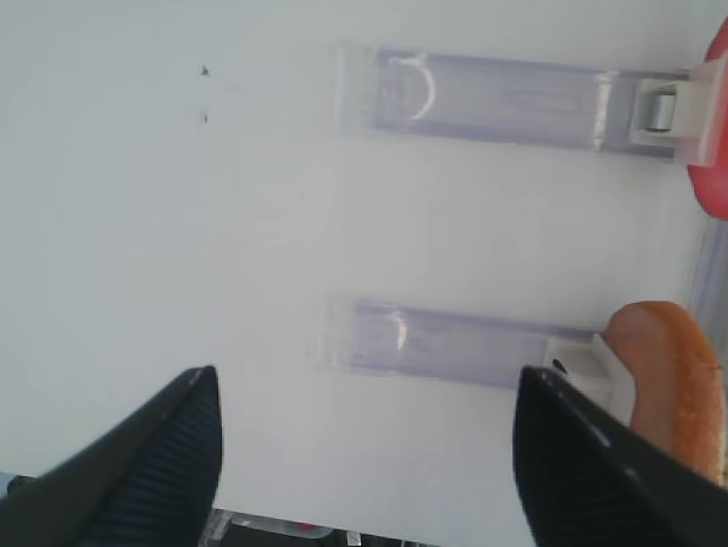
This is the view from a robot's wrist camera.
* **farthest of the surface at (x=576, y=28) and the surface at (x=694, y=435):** The surface at (x=576, y=28)
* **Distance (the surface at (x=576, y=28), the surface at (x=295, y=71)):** 12.0 centimeters
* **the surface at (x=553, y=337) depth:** 28.0 centimeters
